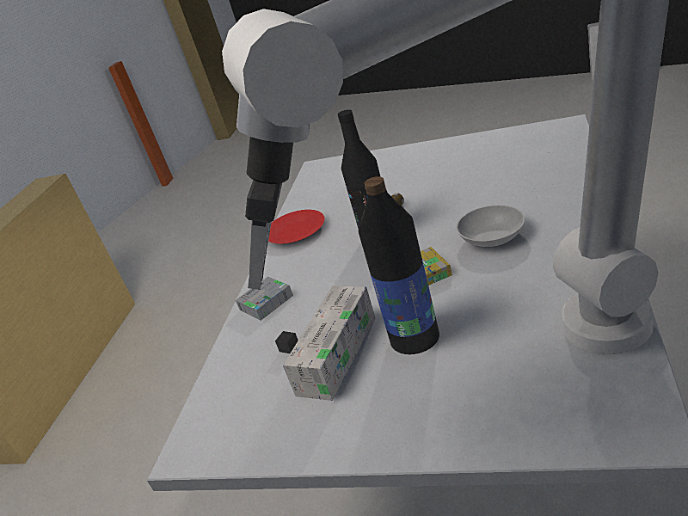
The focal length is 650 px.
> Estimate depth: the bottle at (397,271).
1.02 m.
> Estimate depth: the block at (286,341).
1.18 m.
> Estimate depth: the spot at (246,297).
1.34 m.
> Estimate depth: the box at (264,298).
1.32 m.
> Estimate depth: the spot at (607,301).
0.93 m.
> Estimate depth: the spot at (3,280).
2.14 m.
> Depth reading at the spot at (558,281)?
1.17 m.
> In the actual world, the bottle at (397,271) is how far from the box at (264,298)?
0.39 m.
